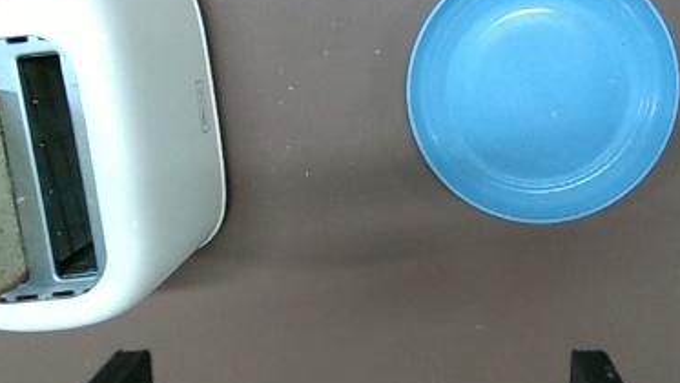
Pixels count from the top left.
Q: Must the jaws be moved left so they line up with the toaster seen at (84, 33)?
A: yes
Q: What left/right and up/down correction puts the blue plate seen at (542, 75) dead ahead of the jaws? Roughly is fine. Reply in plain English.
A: Pointing the fingers straight at the blue plate calls for a shift of 110 millimetres to the right and 46 millimetres up.
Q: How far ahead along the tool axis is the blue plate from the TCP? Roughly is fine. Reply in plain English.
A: The approach depth from the fingertips to the blue plate is about 374 millimetres.
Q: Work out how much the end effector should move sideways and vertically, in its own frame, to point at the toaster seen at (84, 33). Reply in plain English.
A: Aligning the claw with the toaster seen at (84, 33) in gripper coordinates takes 168 millimetres to the left and 77 millimetres up.
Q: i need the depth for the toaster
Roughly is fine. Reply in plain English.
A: Looking through the camera, the toaster is about 386 millimetres away.
